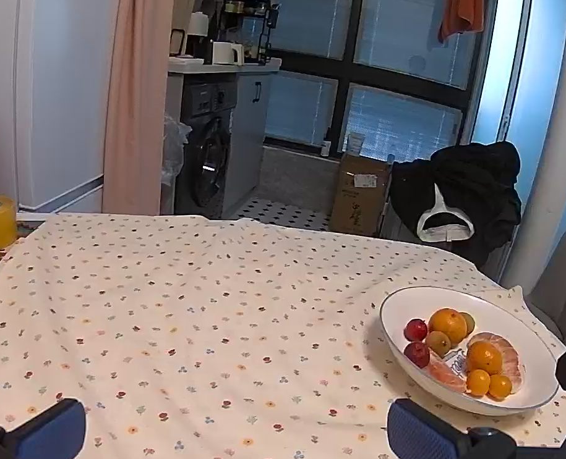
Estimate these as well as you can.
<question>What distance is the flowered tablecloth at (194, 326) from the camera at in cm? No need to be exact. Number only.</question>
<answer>44</answer>
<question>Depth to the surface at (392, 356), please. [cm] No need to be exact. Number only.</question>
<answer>45</answer>
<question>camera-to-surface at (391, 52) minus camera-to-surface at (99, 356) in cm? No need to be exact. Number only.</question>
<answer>238</answer>
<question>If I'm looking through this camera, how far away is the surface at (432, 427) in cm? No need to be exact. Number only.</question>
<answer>11</answer>
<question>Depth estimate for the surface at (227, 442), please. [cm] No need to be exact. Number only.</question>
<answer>31</answer>
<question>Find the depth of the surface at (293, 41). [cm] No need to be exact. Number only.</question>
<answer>290</answer>
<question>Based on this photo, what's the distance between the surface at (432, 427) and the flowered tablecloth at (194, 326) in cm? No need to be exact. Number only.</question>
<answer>36</answer>
